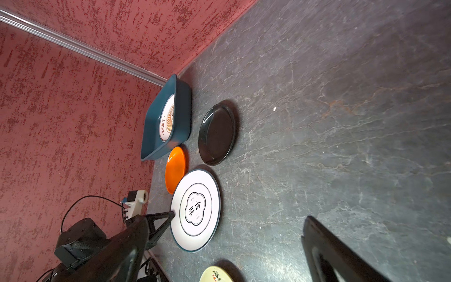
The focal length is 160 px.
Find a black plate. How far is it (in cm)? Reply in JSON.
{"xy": [218, 126], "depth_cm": 42.0}
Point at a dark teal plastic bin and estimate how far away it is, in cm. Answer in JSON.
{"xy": [151, 136], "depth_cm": 75.6}
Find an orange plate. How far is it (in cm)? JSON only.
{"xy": [176, 165], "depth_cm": 56.3}
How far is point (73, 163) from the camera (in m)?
0.627
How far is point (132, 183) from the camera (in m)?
0.751
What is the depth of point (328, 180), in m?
0.213
